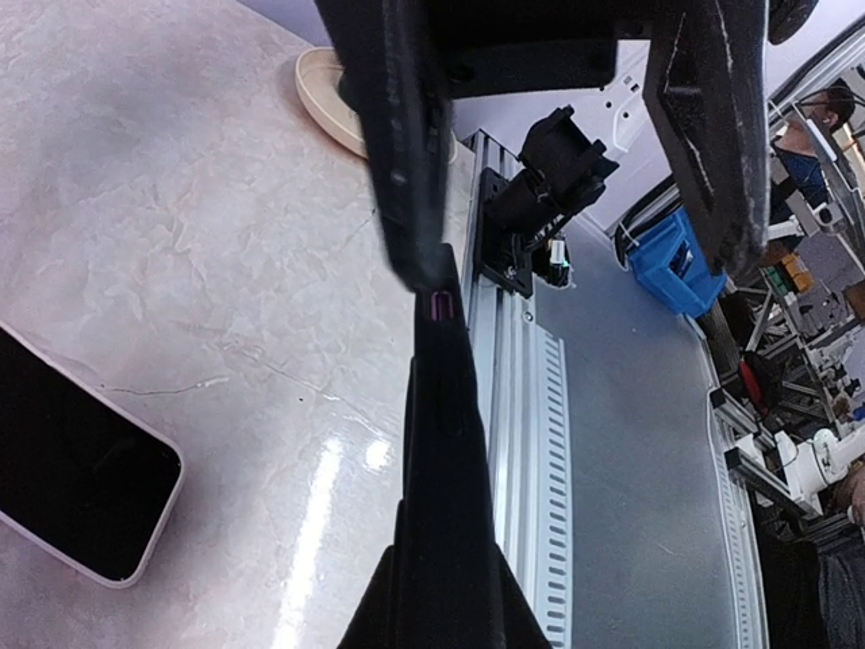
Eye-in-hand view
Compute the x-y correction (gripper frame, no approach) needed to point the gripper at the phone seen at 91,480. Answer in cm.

Left 14.9cm, down 4.4cm

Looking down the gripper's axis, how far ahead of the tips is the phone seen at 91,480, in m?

0.054m

